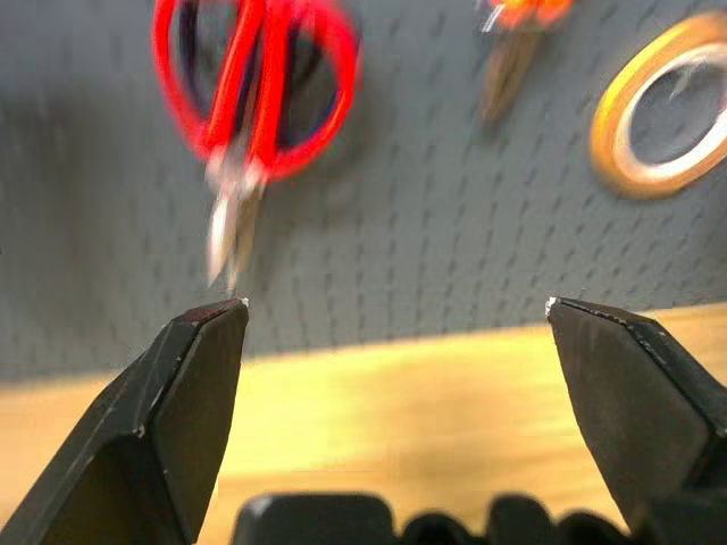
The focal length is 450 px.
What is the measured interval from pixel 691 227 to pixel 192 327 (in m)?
0.371

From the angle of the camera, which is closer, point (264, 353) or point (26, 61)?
point (26, 61)

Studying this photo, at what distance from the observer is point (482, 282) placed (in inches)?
13.42

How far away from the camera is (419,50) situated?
220 millimetres

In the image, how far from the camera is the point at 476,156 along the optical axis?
266 mm

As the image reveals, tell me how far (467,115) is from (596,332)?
0.625 ft

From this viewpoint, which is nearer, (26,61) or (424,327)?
(26,61)

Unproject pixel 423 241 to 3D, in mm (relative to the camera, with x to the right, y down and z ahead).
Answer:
(40, -22, 305)

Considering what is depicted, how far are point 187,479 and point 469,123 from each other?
0.765 feet

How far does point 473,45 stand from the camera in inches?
8.92

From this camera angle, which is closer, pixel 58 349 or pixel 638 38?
pixel 638 38

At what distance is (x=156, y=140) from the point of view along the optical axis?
0.775 ft

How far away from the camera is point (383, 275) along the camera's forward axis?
12.65 inches

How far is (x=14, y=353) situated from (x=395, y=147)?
1.043ft

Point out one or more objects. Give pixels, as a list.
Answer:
- red-handled scissors [256,103]

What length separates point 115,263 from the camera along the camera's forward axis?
28.6 centimetres

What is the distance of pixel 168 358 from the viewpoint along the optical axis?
0.071 m

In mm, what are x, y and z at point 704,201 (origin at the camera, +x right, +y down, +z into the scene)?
(240, -51, 311)
